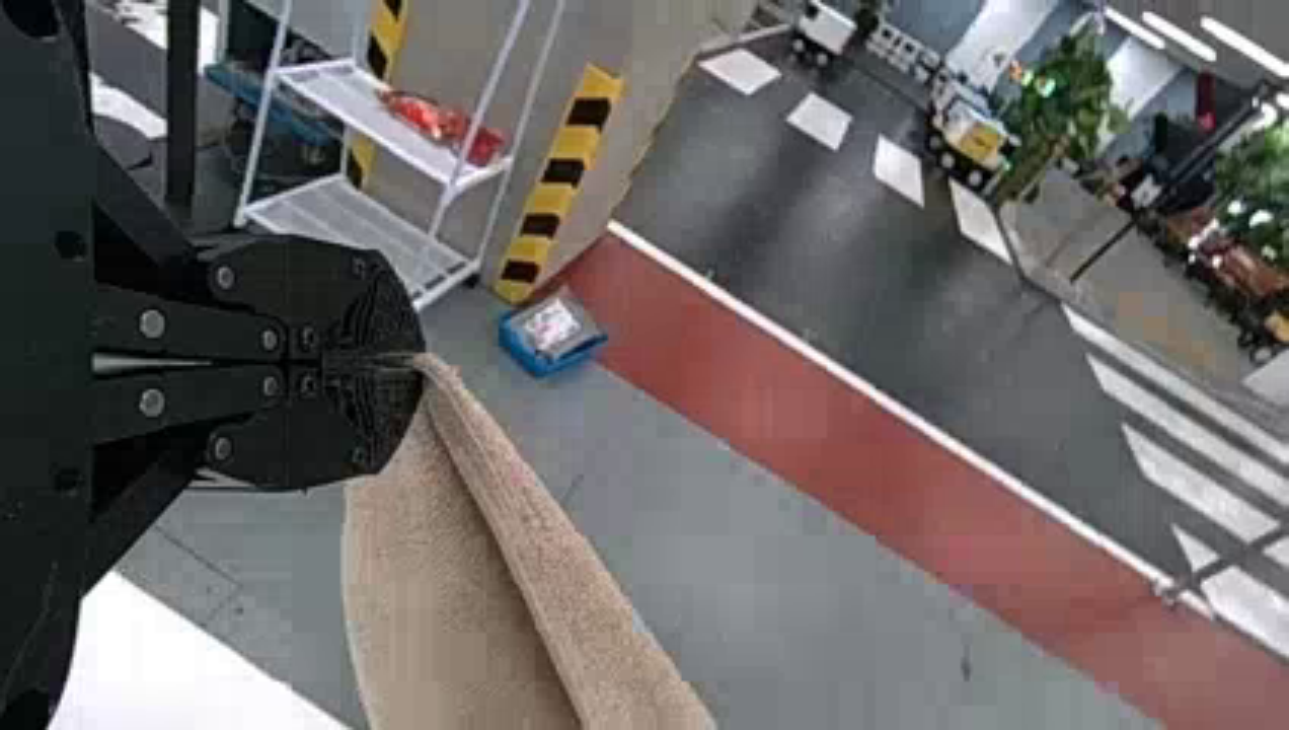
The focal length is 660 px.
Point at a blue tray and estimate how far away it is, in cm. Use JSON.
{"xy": [551, 357], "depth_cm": 198.0}
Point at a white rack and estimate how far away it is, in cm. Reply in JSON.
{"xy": [357, 101], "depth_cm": 172.6}
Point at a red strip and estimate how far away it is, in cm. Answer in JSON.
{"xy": [867, 469], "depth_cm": 243.8}
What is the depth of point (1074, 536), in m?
2.768
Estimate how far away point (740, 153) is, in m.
4.670
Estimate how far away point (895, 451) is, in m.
2.627
